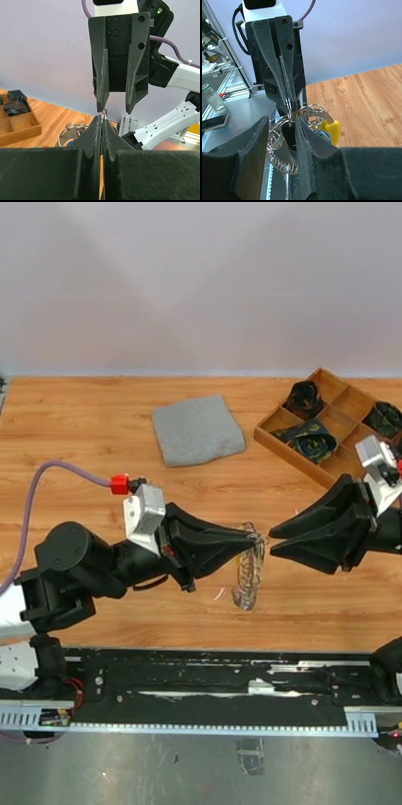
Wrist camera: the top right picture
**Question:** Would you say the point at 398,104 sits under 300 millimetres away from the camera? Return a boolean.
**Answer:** false

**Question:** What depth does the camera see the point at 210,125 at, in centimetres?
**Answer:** 78.0 centimetres

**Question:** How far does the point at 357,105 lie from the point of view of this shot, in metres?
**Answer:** 0.672 metres

